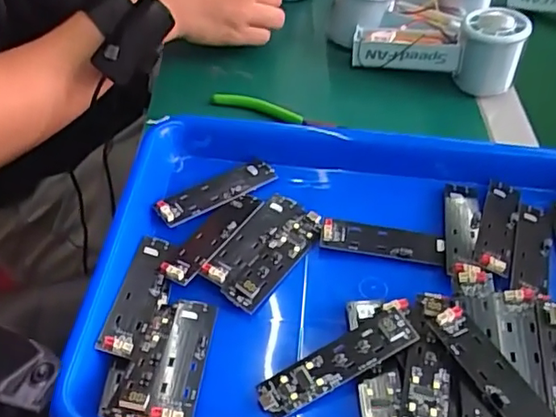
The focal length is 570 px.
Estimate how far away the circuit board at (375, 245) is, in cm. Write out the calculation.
Opposite edges: (320, 232), (444, 252)
Real size ≈ 8.3 cm
Size in the image = √((444 − 320)² + (252 − 232)²) = 126 px
Distance = focal length × real size ÷ size in the image = 570 × 8.3 ÷ 126 = 37.5 cm
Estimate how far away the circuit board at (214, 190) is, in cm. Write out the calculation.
Opposite edges: (158, 217), (272, 168)
Real size ≈ 8.7 cm
Size in the image = √((272 − 158)² + (217 − 168)²) = 124 px
Distance = focal length × real size ÷ size in the image = 570 × 8.7 ÷ 124 = 40.0 cm
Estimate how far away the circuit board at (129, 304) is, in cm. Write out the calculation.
Opposite edges: (166, 241), (116, 357)
Real size ≈ 7.4 cm
Size in the image = √((166 − 116)² + (357 − 241)²) = 126 px
Distance = focal length × real size ÷ size in the image = 570 × 7.4 ÷ 126 = 33.5 cm
